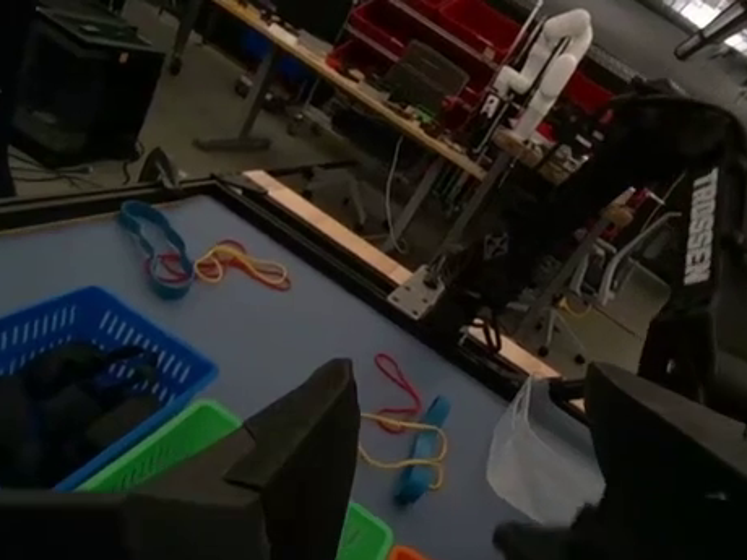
[request] In a vertically flipped version of this photo, is the green basket near x=203, y=422 on the left or right?
[A] right
[B] left
[reply] [B]
[request] If this image were split down the middle into two tiles, which tile would hold the part of the blue basket near x=85, y=315, left or right?
[A] left
[B] right
[reply] [A]
